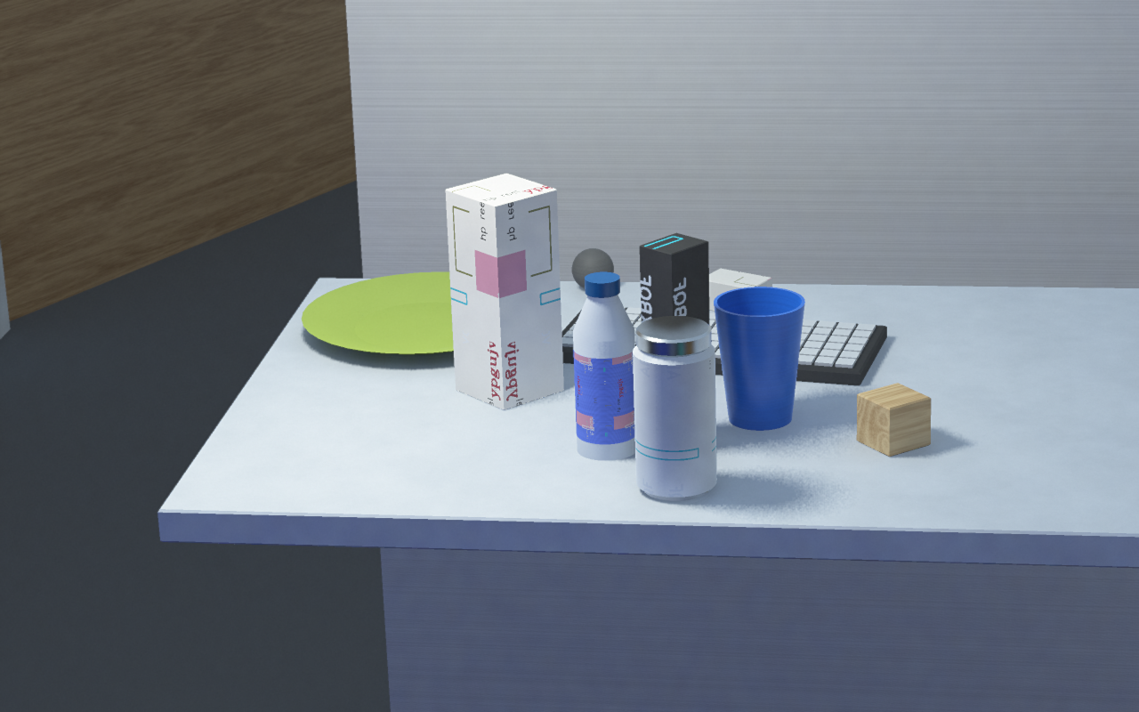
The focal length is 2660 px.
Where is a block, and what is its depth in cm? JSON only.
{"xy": [893, 419], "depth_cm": 225.5}
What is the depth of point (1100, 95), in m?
2.843
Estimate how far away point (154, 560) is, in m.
4.301
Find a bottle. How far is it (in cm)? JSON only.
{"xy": [604, 372], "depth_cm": 225.1}
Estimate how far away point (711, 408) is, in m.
2.176
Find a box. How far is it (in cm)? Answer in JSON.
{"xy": [505, 290], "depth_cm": 236.2}
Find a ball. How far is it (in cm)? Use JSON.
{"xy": [591, 264], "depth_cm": 267.5}
